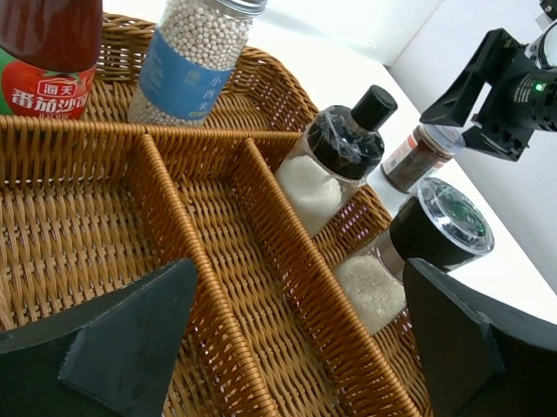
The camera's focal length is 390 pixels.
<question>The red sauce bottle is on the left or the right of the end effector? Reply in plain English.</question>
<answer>That's left.</answer>
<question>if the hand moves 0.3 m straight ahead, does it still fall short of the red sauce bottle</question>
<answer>No.</answer>
